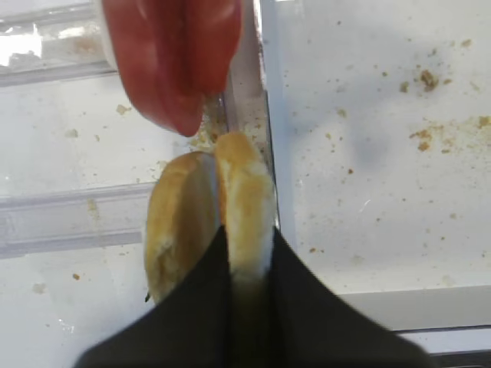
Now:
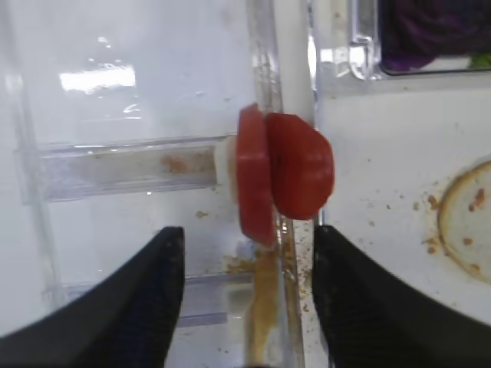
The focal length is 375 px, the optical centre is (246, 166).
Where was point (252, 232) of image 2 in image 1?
[149, 114]
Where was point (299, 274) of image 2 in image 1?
hidden
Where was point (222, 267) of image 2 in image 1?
[157, 175]
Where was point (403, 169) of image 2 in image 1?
[384, 38]
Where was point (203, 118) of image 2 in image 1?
out of view
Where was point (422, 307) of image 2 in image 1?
on the gripper
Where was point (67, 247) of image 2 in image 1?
out of view
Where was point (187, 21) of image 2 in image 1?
out of view
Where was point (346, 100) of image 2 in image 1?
out of view
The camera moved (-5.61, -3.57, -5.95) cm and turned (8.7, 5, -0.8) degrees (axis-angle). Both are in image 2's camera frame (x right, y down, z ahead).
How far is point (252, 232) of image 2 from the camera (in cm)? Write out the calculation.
Match in image 1: (149, 114)
Lens distortion: small
Without the rotation = (149, 114) rotated by (-8.7, -5, 0.8) degrees = (115, 169)
Disparity in x = 115 - 252 = -137 px
Pixels from centre = 115 - 246 = -131 px
Depth = (focal length * move right - pixels from centre * move ahead) / disparity = (375 * (-5.61) - (-131) * (-5.95)) / (-137) = (-2103.75 - 779.45) / (-137) = -2883.2 / (-137) = 21.0 cm
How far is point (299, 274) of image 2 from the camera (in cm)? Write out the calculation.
Match in image 1: hidden, so can't triangulate
Depth by eye: about 27.8 cm
